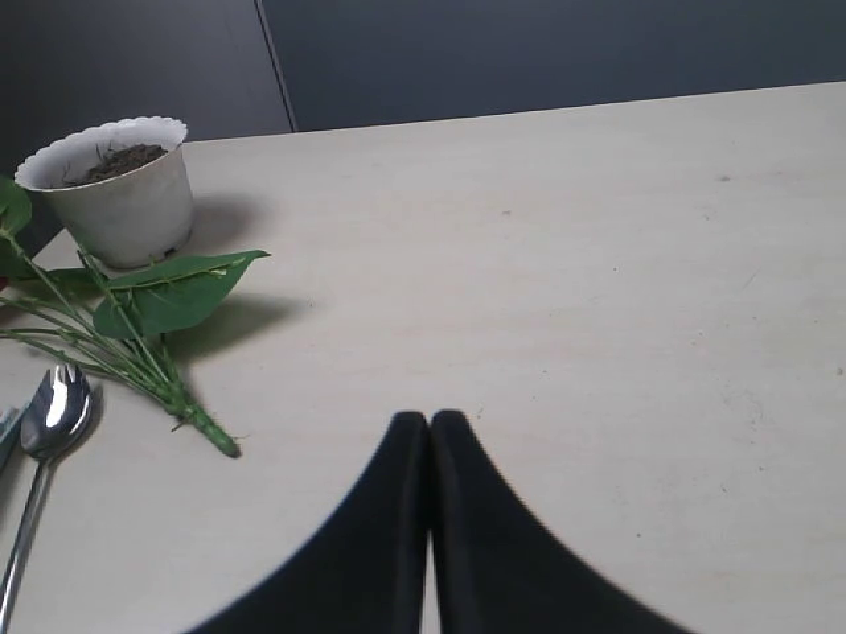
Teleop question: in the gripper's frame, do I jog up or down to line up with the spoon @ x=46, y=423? down
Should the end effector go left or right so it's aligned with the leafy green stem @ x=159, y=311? left
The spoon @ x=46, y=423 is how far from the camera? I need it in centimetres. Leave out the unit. 39
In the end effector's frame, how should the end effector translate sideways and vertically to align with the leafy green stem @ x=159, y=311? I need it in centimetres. left: 17 and down: 9
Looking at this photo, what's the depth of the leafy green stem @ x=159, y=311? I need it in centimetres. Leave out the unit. 43
